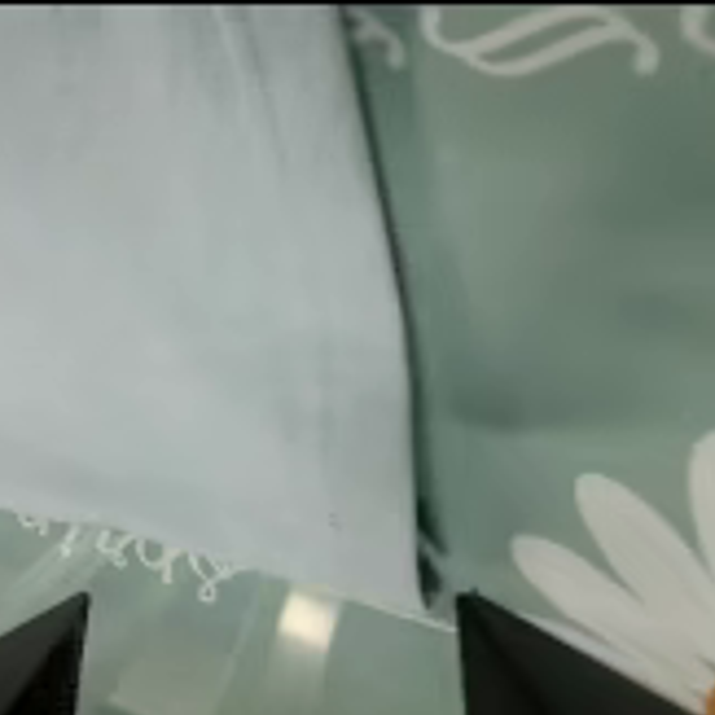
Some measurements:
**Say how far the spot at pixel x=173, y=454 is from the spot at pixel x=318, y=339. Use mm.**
60 millimetres.

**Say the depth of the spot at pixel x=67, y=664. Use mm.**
172 millimetres.

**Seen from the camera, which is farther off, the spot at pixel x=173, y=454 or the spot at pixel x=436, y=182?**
The spot at pixel x=173, y=454.

